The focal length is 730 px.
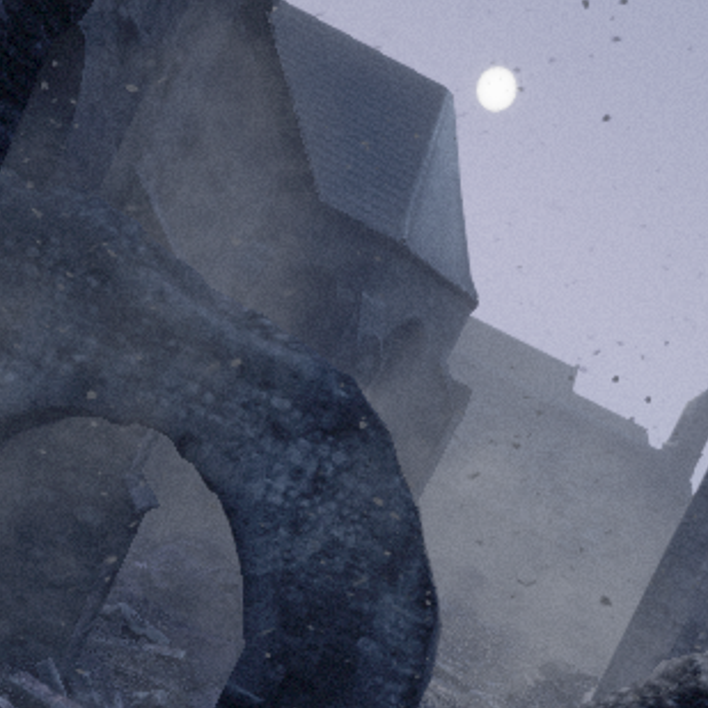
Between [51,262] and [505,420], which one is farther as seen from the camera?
[505,420]

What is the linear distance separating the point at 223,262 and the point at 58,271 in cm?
707

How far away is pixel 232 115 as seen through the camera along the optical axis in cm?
1034

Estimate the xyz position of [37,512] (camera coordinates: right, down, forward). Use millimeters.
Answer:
(-3013, 1558, 7058)

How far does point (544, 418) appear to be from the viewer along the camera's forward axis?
35065 millimetres

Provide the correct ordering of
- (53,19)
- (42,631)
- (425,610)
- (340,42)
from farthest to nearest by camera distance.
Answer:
(340,42) → (42,631) → (425,610) → (53,19)

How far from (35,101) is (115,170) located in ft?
3.46

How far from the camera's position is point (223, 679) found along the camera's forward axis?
8.08m

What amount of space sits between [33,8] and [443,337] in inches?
575

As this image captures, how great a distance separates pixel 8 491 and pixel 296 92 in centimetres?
1334

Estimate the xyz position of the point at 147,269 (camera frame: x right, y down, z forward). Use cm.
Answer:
(-158, -60, 593)

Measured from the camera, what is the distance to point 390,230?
1625 cm

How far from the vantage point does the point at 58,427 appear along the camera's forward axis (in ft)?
23.4

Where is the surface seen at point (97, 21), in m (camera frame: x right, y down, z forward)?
(-1.84, -2.35, 5.87)

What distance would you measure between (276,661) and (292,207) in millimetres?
12491

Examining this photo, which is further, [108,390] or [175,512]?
[175,512]

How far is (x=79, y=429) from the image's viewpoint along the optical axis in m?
7.13

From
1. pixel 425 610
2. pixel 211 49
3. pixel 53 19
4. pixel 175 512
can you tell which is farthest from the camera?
pixel 175 512

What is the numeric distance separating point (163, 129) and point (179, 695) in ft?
19.2

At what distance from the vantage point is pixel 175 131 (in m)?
7.95

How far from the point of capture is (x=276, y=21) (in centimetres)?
1942

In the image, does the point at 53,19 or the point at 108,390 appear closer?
the point at 53,19

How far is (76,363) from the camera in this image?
226 inches
